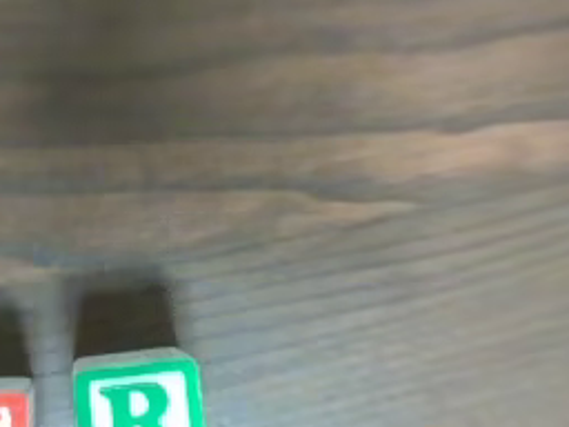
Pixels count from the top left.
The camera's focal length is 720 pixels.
far object pixel (550, 50) vs pixel (245, 272) ... pixel (550, 50)
sensor-to-pixel (274, 339) distance ... 209 mm
viewer distance to pixel (210, 259) ... 206 mm
d(pixel (210, 259), pixel (245, 272)) ... 11 mm
sensor-to-pixel (441, 196) distance ... 228 mm
pixel (441, 196) → pixel (550, 50) length ... 60 mm
